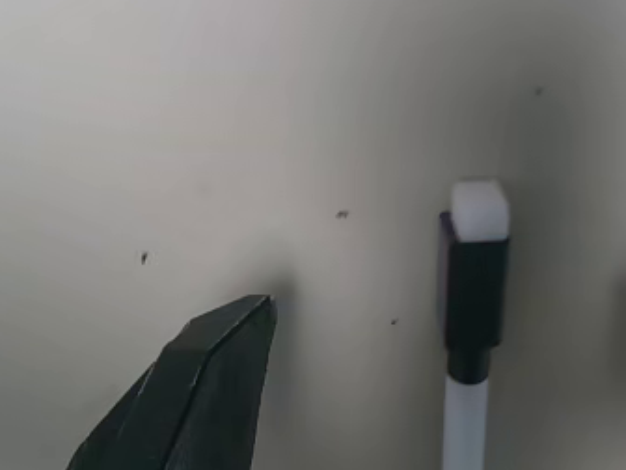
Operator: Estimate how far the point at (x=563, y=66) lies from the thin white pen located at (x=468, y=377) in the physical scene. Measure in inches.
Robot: 2.4 inches
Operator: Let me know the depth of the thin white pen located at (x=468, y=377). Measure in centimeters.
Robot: 14.0 centimeters
